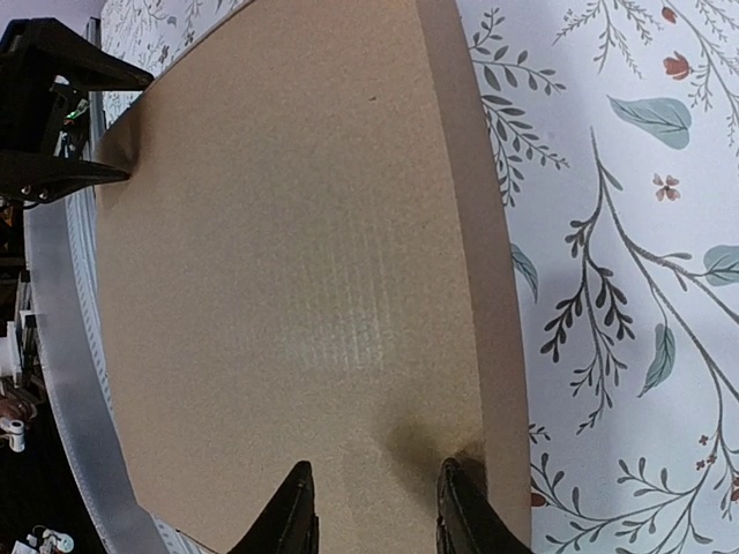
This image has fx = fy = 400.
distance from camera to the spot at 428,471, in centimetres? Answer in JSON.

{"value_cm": 9.8}

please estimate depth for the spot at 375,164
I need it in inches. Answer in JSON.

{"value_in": 4.1}

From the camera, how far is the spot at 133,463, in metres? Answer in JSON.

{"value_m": 0.205}

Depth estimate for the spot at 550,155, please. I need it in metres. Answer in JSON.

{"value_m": 0.135}

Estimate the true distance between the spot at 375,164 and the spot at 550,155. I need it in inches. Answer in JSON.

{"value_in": 3.0}

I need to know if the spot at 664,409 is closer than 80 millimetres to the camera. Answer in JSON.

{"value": false}

